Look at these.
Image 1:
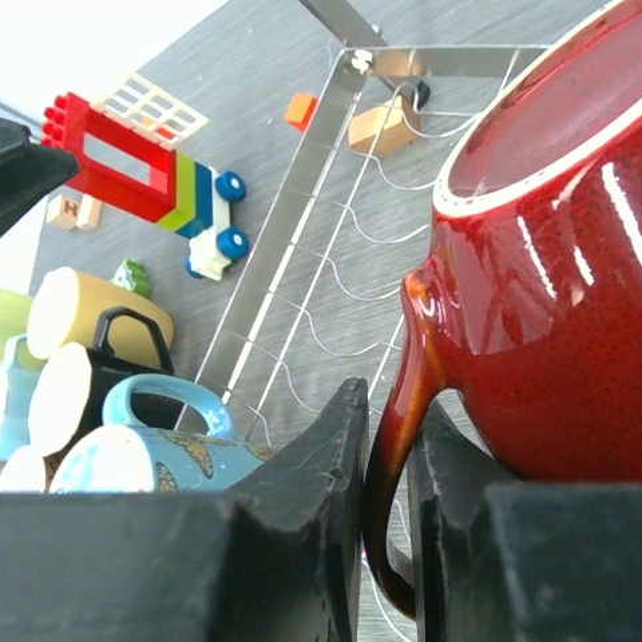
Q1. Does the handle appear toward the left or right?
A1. Left.

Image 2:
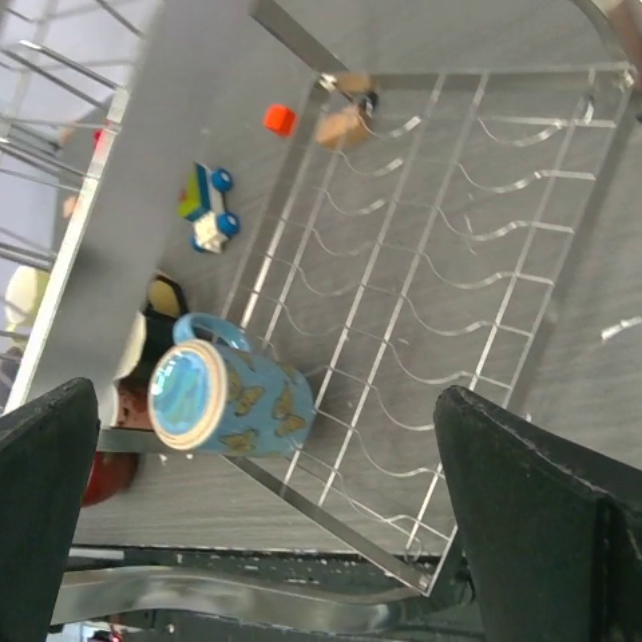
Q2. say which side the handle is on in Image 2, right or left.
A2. Left.

